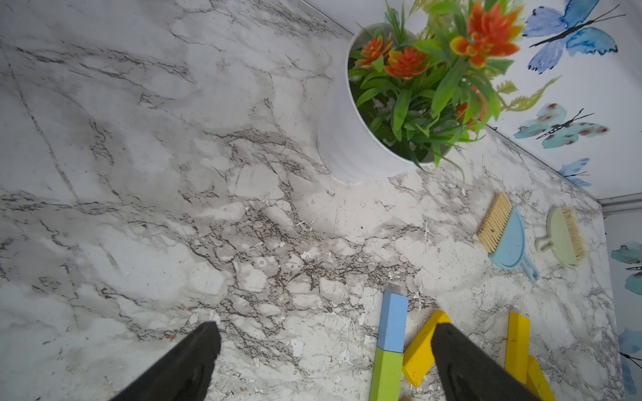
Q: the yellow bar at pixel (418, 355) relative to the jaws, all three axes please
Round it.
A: 12cm right / 19cm down / 11cm forward
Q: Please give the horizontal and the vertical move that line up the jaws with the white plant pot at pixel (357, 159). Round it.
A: 3cm right / 3cm up
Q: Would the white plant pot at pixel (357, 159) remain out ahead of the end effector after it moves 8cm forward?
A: yes
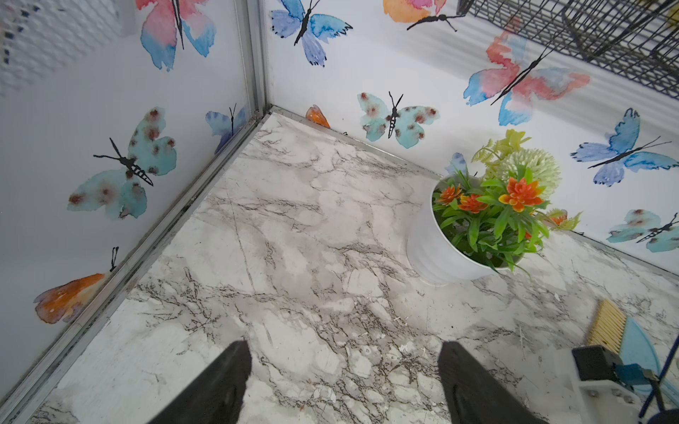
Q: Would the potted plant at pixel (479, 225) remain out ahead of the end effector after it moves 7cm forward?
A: yes
